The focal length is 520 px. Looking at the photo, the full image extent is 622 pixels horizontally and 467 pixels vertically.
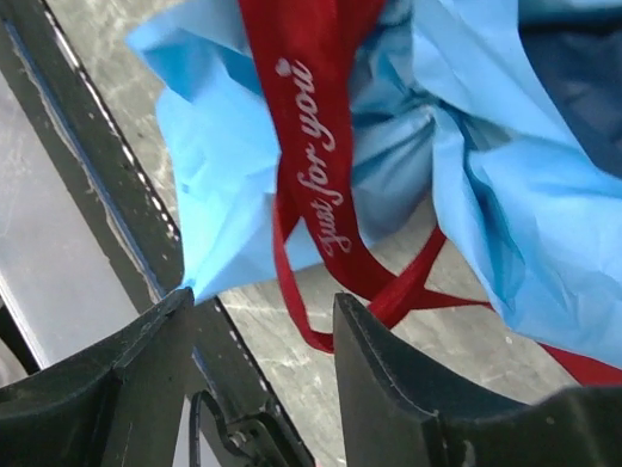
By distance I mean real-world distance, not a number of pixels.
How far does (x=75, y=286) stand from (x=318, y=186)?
1.440 ft

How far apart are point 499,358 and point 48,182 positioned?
0.423 m

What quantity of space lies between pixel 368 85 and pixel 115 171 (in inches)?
11.05

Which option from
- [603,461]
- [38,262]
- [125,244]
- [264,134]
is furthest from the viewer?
[38,262]

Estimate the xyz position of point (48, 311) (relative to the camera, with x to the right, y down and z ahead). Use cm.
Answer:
(-32.7, 9.7, 62.3)

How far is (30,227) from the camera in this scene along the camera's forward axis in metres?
0.550

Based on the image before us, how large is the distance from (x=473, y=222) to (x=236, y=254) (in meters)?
0.103

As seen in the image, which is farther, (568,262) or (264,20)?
(264,20)

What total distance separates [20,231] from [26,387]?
587mm

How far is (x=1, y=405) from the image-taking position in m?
0.066

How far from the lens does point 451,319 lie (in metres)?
0.222

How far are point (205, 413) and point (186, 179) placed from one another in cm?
20.0

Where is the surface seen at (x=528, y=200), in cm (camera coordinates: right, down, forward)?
(4.7, -0.7, 11.5)

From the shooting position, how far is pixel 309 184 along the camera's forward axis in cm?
16.0

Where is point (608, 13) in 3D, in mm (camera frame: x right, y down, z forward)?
(65, -48, 118)

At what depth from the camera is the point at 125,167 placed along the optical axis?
0.366 m

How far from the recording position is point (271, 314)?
308 mm

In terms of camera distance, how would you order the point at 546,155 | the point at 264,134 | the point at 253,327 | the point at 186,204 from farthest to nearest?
the point at 253,327 > the point at 186,204 > the point at 264,134 > the point at 546,155

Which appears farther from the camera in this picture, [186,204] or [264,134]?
[186,204]

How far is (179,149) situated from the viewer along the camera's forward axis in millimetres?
282

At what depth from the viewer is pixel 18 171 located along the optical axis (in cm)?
51.6

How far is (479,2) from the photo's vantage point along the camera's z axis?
10.3 cm

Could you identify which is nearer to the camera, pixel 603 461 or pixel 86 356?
pixel 603 461
